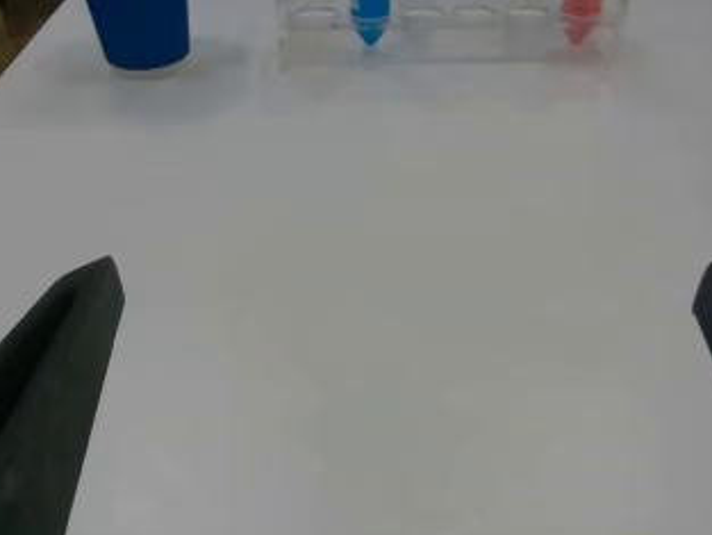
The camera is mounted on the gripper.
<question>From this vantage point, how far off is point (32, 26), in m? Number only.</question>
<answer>2.530</answer>
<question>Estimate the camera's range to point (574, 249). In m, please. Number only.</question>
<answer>0.364</answer>
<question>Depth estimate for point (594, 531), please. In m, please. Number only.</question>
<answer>0.242</answer>
